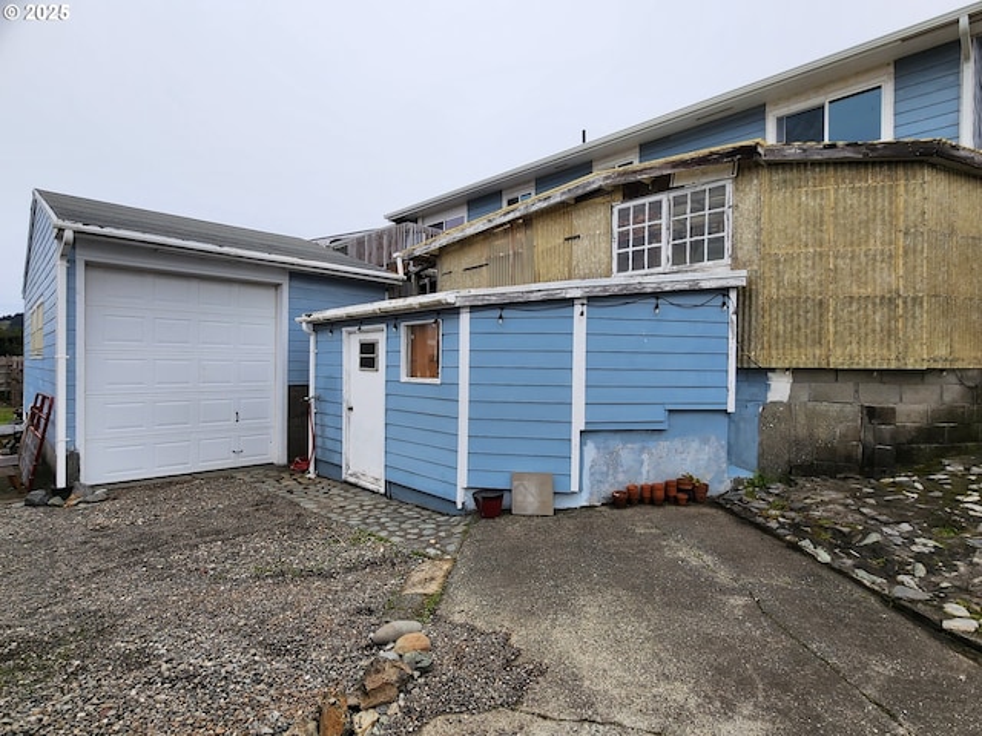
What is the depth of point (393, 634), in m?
2.748
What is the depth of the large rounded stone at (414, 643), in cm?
260.4
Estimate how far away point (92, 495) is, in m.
5.898
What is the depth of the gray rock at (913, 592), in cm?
306.8
